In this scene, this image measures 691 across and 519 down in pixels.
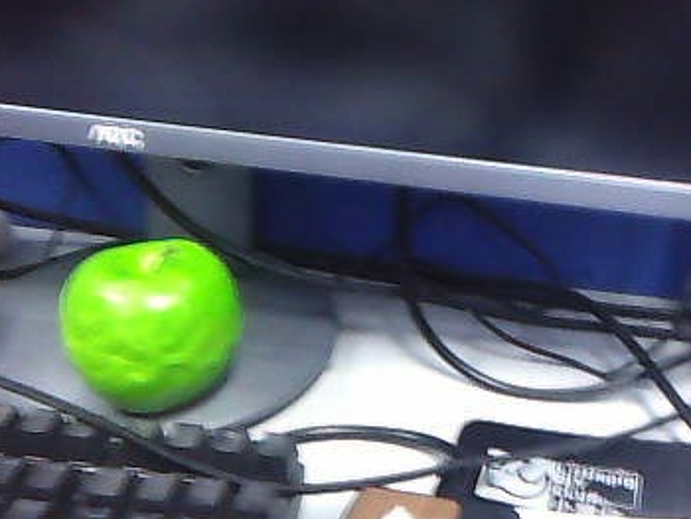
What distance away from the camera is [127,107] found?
421mm

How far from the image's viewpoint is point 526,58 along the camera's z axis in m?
0.37

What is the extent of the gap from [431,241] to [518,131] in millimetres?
214

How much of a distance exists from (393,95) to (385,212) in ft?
0.65

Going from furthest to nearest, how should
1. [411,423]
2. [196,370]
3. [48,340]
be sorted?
[48,340], [411,423], [196,370]

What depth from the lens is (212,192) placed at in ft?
1.73

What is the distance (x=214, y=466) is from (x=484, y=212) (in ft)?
0.88

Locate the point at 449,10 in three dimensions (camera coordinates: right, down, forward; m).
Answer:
(0.043, -0.104, 0.367)

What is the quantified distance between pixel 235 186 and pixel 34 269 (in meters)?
0.14

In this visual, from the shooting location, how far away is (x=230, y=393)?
1.521ft

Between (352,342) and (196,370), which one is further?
(352,342)

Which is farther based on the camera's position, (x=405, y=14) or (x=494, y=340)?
(x=494, y=340)

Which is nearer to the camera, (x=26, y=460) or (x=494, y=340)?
(x=26, y=460)

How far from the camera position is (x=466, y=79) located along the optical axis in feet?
1.24

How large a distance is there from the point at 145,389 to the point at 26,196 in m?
0.27

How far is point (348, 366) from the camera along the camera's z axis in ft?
1.67

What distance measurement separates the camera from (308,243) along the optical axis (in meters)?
0.60

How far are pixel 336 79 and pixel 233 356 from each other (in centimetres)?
17.1

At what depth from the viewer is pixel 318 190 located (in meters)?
0.58

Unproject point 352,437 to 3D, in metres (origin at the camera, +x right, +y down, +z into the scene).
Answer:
(0.004, 0.087, 0.453)

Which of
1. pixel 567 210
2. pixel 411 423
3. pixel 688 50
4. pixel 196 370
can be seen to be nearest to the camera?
pixel 688 50

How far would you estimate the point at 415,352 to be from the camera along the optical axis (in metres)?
0.52

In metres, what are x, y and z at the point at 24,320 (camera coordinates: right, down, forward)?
(-0.174, 0.032, 0.518)
